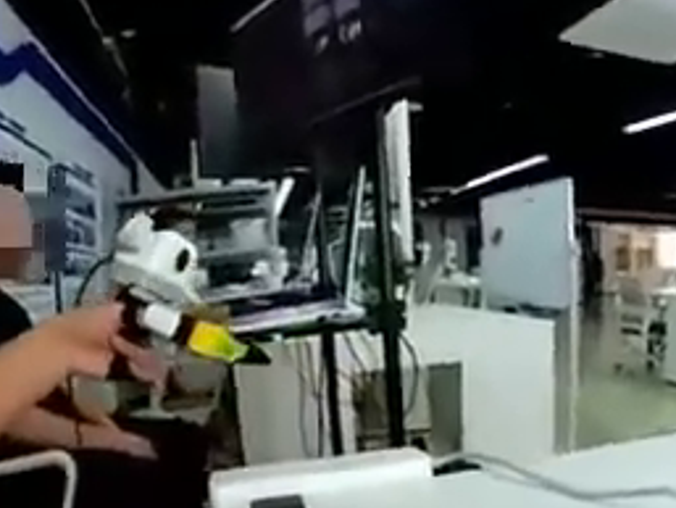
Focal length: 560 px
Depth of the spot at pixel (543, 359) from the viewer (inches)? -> 78.5 in from the camera.
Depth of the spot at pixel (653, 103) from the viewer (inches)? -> 175.6 in from the camera.
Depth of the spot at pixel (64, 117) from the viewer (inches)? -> 136.8 in from the camera.
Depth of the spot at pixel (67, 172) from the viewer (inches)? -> 139.2 in from the camera.
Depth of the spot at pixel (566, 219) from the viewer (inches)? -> 89.6 in from the camera.
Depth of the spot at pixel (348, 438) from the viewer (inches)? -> 73.0 in from the camera.
